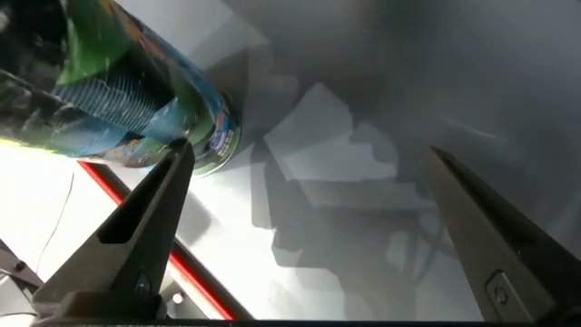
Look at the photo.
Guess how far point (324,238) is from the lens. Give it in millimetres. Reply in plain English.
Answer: The camera is separated from point (324,238) by 203 millimetres.
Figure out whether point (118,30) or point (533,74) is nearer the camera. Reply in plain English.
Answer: Between point (533,74) and point (118,30), the one closer to the camera is point (118,30).
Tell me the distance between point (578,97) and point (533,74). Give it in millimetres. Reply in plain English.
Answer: Measured point to point, point (578,97) and point (533,74) are 35 millimetres apart.
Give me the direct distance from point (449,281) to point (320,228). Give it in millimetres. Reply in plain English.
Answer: The distance from point (449,281) to point (320,228) is 92 millimetres.
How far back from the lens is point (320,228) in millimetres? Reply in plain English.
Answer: From the viewpoint of this photo, point (320,228) is 204 millimetres away.
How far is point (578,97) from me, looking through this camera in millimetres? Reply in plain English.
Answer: By my estimate, point (578,97) is 211 millimetres from the camera.
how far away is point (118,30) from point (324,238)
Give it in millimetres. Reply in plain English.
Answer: Going straight from point (324,238) to point (118,30) covers 165 millimetres.
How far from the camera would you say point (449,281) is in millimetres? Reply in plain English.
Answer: The z-distance from the camera to point (449,281) is 196 millimetres.
